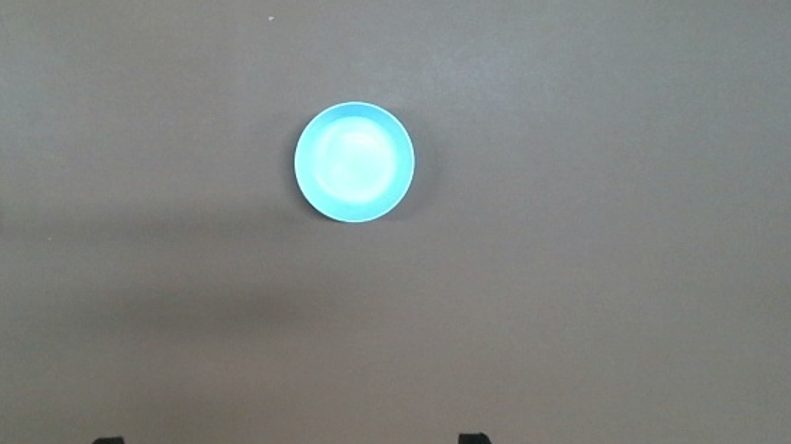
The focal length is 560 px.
depth to the blue bowl @ (353, 157) = 59.6 cm
width (the blue bowl @ (353, 157)) = 12.2 cm
